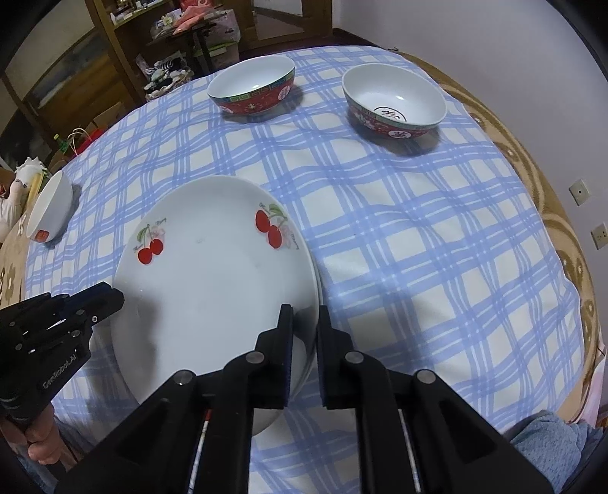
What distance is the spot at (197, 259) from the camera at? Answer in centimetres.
The spot at (197, 259) sits about 16.8 centimetres away.
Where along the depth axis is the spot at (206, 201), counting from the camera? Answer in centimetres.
Roughly 16.5 centimetres.
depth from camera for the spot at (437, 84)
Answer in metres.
0.277 metres from the camera.
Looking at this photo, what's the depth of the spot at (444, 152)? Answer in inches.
8.2 inches from the camera.
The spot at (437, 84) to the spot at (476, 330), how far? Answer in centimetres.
About 39.0 centimetres, straight-line.
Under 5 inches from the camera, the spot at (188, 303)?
No
